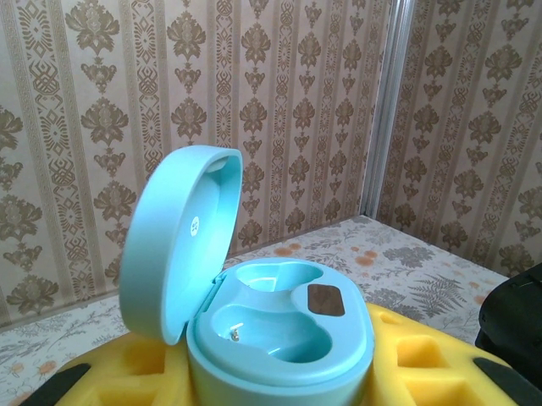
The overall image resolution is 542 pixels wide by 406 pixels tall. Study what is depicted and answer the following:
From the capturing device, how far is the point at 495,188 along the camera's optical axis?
74.6 centimetres

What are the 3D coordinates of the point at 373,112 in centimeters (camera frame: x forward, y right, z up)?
(92.3, 28.0, 25.7)

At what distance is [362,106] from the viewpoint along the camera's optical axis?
88.6cm

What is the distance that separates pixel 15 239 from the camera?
19.52 inches

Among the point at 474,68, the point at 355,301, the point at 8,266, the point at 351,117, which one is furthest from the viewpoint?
the point at 351,117

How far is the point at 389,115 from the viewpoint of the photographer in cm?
90.9

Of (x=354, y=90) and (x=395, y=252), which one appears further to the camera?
(x=354, y=90)

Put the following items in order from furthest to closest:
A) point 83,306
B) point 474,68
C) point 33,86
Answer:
point 474,68 → point 83,306 → point 33,86

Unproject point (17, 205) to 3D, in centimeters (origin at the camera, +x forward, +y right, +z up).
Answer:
(48.4, -38.0, -0.4)

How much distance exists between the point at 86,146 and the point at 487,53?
82.1 cm

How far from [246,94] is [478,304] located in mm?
601

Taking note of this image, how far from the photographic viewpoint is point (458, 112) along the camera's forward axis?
780 mm

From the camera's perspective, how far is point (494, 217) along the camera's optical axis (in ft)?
2.48

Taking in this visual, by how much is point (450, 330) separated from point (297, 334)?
1.918 feet

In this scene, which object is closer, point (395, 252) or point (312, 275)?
point (312, 275)

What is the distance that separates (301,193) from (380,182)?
0.29 metres

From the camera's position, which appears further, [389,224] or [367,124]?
[389,224]

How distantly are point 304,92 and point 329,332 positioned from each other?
0.74 metres

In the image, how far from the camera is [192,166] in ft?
0.20

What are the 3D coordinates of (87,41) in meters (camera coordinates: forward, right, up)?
(0.472, -0.269, 0.235)

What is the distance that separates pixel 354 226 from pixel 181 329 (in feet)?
2.85

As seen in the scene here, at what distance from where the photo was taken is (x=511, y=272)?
29.53 inches

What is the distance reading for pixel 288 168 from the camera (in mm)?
792
